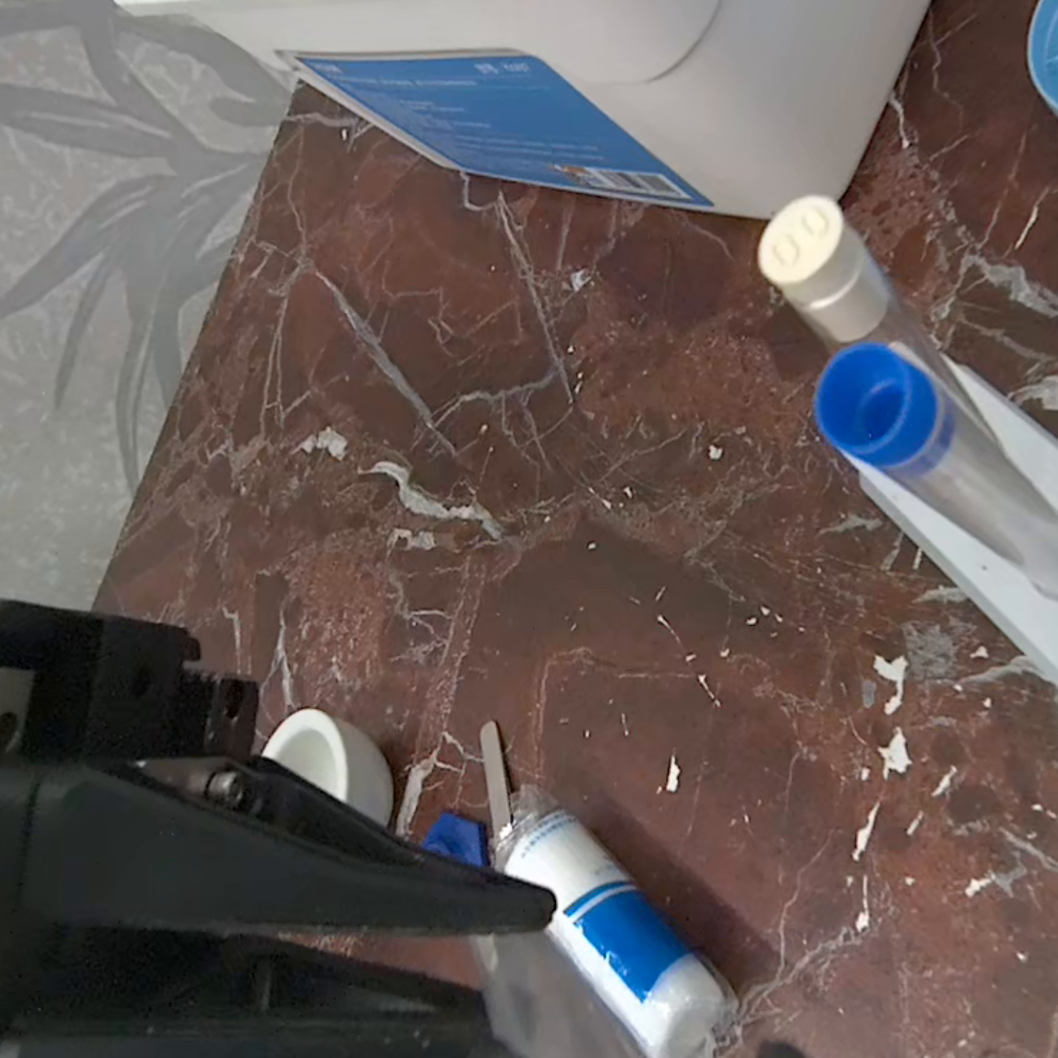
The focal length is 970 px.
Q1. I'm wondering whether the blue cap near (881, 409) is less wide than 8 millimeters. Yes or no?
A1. no

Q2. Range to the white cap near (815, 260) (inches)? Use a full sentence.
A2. Measured from the camera, the white cap near (815, 260) is 6.1 inches away.

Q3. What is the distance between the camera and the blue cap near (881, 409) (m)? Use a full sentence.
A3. From the lens, the blue cap near (881, 409) is about 0.143 meters away.

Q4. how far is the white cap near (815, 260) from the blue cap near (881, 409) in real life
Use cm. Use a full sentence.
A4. The distance from the blue cap near (881, 409) to the white cap near (815, 260) is 2.7 centimeters.

